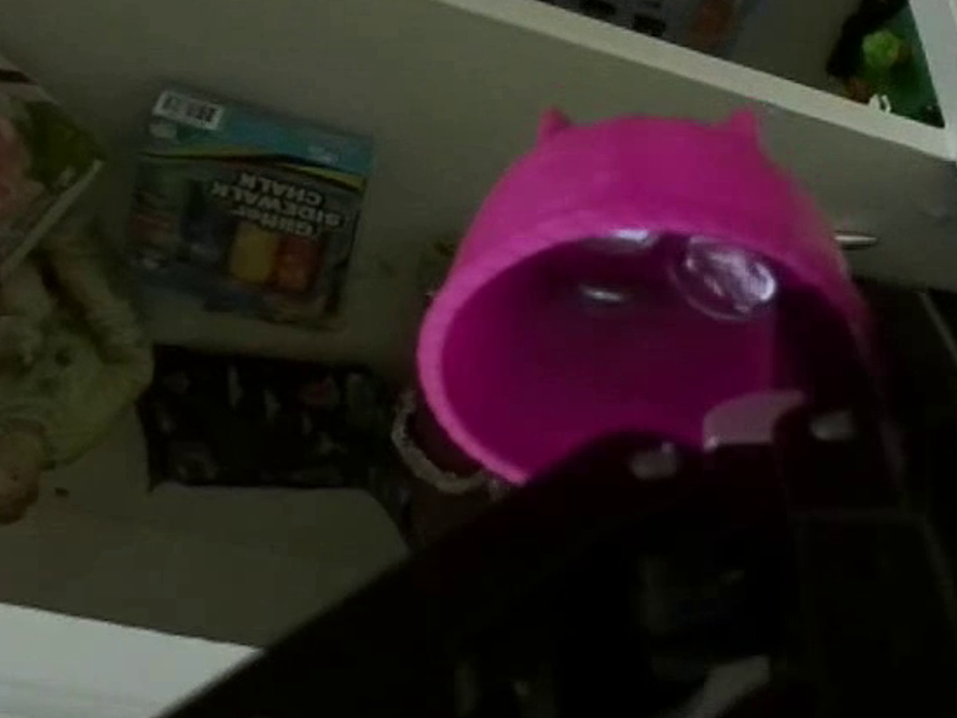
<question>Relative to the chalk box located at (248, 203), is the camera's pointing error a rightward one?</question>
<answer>yes</answer>
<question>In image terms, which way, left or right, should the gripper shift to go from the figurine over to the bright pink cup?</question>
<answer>right</answer>
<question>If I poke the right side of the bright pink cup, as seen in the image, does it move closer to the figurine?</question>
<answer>yes</answer>
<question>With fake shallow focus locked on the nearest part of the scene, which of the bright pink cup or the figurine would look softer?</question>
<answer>the figurine</answer>
